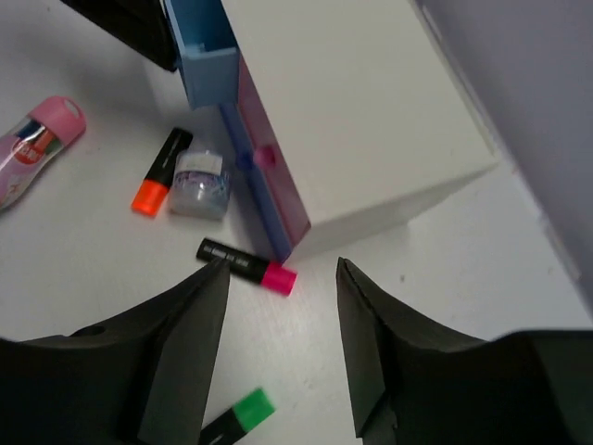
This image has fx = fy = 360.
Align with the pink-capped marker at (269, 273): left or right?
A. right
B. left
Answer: B
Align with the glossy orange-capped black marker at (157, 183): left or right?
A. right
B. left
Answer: B
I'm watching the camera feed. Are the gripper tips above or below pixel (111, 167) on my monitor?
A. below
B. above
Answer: A
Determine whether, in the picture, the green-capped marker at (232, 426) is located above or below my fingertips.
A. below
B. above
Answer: A
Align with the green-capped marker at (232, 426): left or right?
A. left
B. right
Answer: A
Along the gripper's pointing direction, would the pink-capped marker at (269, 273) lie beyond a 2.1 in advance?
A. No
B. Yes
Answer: B
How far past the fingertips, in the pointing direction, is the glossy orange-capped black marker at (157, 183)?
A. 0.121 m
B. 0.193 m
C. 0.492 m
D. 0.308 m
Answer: B
